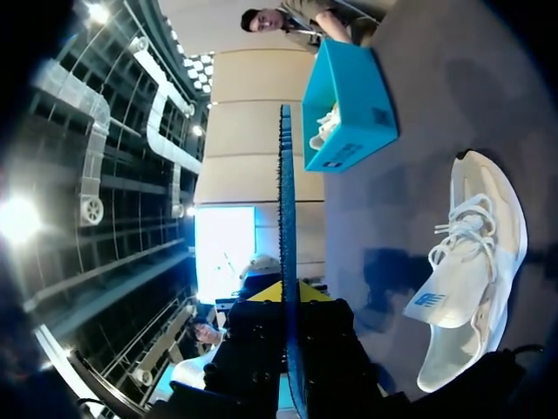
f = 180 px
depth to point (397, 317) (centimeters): 31.9
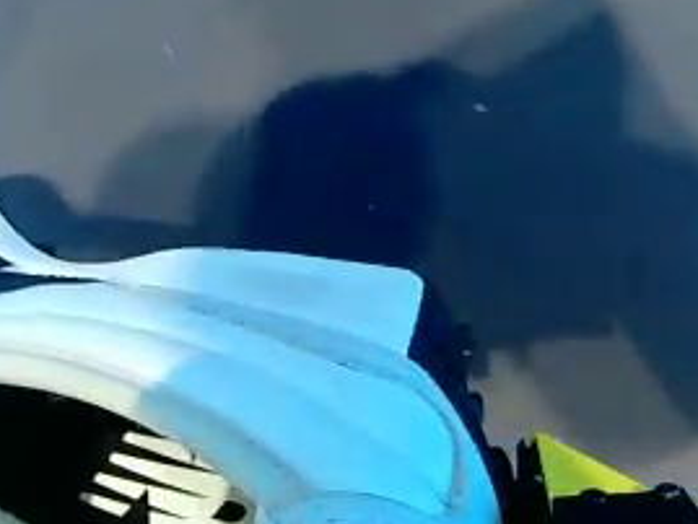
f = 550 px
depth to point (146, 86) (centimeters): 19.4
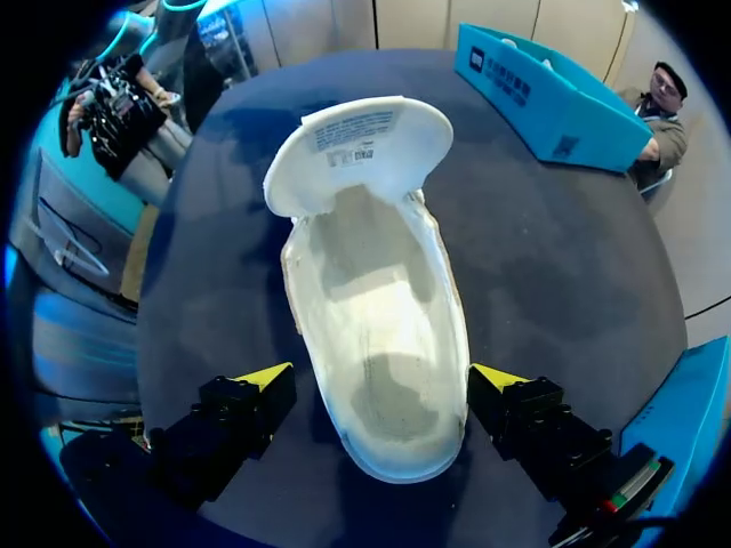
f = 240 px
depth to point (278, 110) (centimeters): 35.0
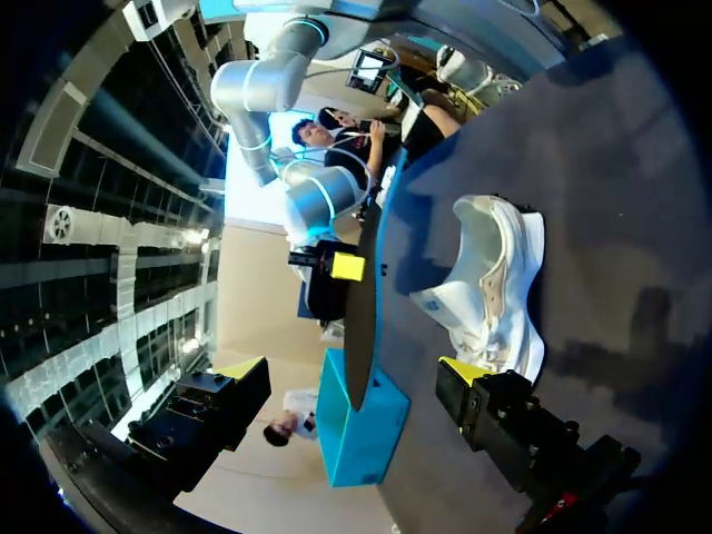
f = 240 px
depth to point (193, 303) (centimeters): 554.8
